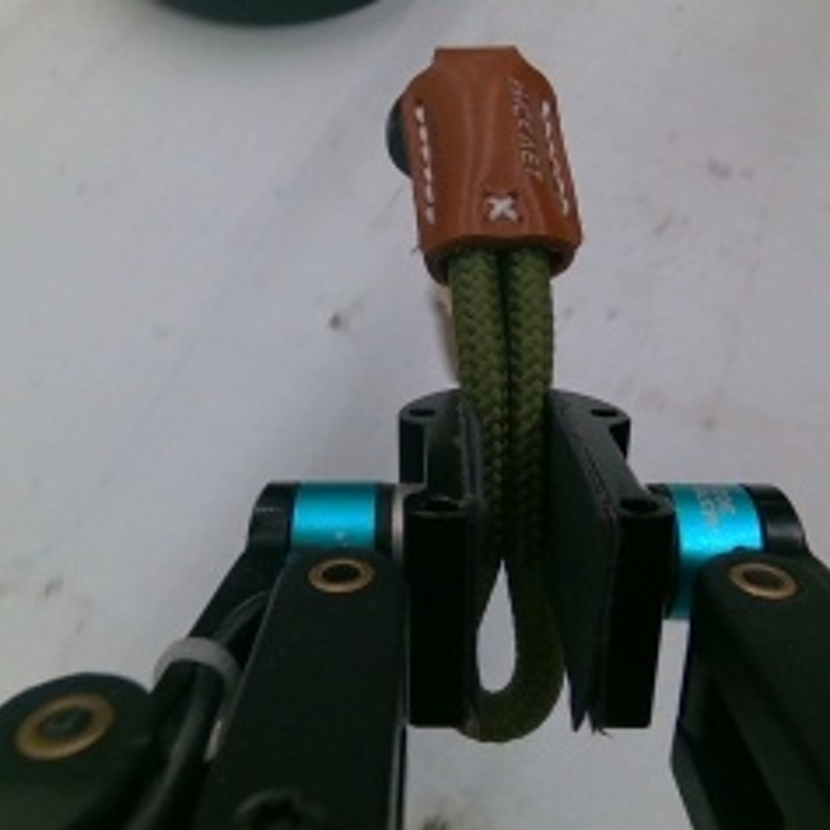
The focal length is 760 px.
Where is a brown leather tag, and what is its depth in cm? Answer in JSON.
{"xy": [478, 106], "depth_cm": 9.8}
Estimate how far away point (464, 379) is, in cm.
9.2
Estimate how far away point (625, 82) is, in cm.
28.8
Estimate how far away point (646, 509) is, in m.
0.073
